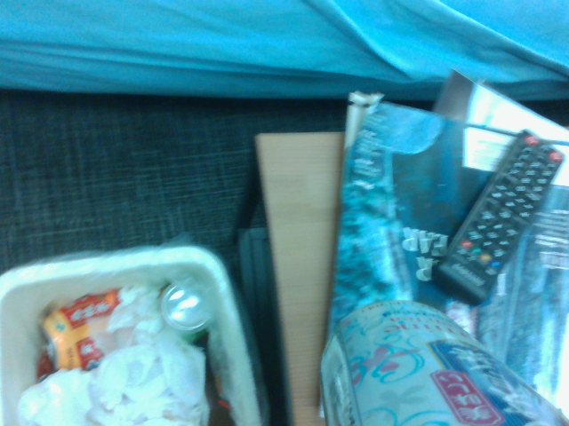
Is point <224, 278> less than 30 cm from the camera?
no
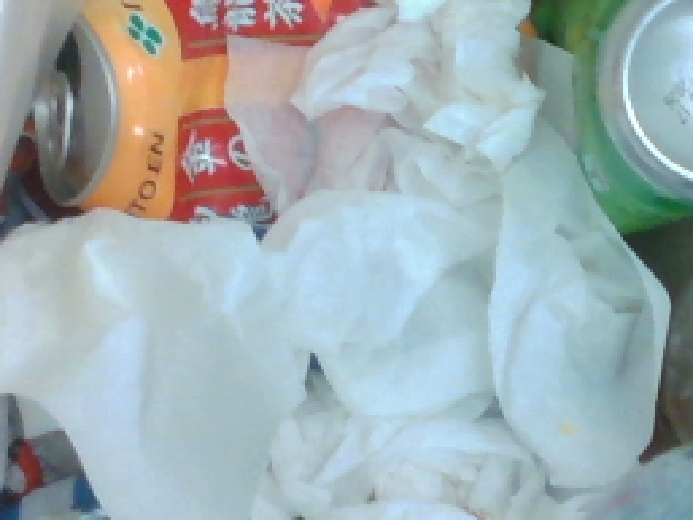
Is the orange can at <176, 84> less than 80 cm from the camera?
yes
